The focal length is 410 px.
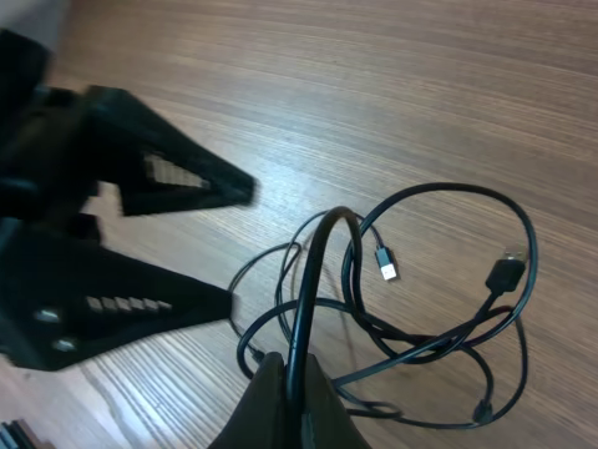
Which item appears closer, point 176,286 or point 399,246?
point 176,286

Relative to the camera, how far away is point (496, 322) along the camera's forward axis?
13.51 inches

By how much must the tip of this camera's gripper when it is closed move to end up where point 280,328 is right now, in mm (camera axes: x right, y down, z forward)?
(-17, 72, 321)

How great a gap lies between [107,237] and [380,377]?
1.303 feet

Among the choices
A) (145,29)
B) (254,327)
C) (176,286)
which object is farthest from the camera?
(145,29)

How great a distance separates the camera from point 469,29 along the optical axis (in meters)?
0.420

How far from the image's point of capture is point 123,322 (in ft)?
0.489

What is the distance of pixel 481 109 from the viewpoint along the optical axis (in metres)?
0.394

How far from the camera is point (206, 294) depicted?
0.466 feet

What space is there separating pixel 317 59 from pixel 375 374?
0.358 metres

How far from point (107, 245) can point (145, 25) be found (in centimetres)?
35.7

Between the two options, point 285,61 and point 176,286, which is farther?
point 285,61

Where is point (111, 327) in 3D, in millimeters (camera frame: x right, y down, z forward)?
(-70, 38, 149)

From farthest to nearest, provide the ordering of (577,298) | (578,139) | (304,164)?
(304,164) > (578,139) > (577,298)

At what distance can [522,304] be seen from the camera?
1.096 ft

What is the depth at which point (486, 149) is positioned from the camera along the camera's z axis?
383 mm

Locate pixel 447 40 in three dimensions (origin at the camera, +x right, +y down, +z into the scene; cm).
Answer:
(15.7, -19.4, 42.6)

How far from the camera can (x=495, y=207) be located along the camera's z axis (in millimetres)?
366

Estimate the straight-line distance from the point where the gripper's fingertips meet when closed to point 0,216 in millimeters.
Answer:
118

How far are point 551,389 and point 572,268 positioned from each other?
98 mm

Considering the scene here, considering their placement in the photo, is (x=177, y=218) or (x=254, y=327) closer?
(x=254, y=327)

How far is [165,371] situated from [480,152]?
40.6cm

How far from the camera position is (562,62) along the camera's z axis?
0.376 meters

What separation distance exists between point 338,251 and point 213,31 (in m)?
0.375

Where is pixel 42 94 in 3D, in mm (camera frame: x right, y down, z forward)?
(-108, -55, 167)

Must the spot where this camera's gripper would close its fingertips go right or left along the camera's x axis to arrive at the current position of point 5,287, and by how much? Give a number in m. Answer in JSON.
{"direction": "left", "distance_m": 0.084}

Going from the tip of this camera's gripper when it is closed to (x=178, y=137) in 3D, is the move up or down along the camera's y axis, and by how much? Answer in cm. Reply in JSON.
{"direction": "up", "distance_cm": 7.4}
